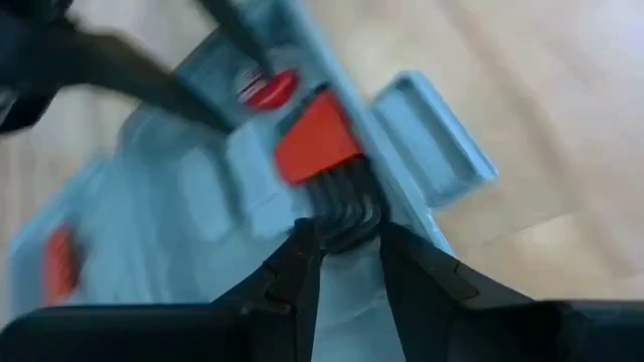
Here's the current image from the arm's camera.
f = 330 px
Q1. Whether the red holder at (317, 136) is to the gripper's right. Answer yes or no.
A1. no

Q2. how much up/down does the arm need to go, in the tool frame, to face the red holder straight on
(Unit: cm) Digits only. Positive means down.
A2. -2.7

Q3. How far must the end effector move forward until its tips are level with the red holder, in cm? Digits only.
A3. 3.0

